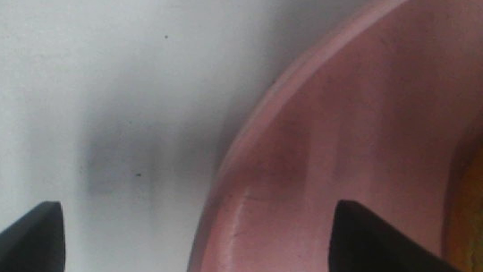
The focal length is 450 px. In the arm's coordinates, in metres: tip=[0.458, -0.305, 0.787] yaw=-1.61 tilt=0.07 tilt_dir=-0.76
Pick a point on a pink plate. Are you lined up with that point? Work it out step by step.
Pink plate: pixel (286, 214)
Going straight down, the gripper lands at: (192, 188)
Gap right in the picture ≈ 0.029 m
Gap up in the picture ≈ -0.006 m
Picture right, in the arm's axes = (cos(yaw), sin(yaw)) = (cos(-1.61), sin(-1.61)) = (-0.039, -0.999)
Picture up, in the arm's axes = (-sin(yaw), cos(yaw)) = (0.999, -0.039)
Move = gap right · picture right + gap up · picture up = 0.029 · (-0.039, -0.999) + (-0.006) · (0.999, -0.039) = (-0.007, -0.029) m
Goal = tip + move = (0.458, -0.305) + (-0.007, -0.029) = (0.451, -0.334) m
Distance to move = √((-0.007)² + (-0.029)²) = 0.030 m
Lined up (within 0.02 m)? 0.030 ≥ 0.02, so no
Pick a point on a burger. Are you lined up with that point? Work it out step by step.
Burger: pixel (470, 214)
Going straight down, the gripper lands at: (192, 188)
Gap right in the picture ≈ 0.082 m
Gap up in the picture ≈ -0.001 m
Picture right, in the arm's axes = (cos(yaw), sin(yaw)) = (cos(-1.61), sin(-1.61)) = (-0.039, -0.999)
Picture up, in the arm's axes = (-sin(yaw), cos(yaw)) = (0.999, -0.039)
Move = gap right · picture right + gap up · picture up = 0.082 · (-0.039, -0.999) + (-0.001) · (0.999, -0.039) = (-0.004, -0.082) m
Goal = tip + move = (0.458, -0.305) + (-0.004, -0.082) = (0.454, -0.387) m
Distance to move = √((-0.004)² + (-0.082)²) = 0.082 m
Lined up (within 0.02 m)? 0.082 ≥ 0.02, so no
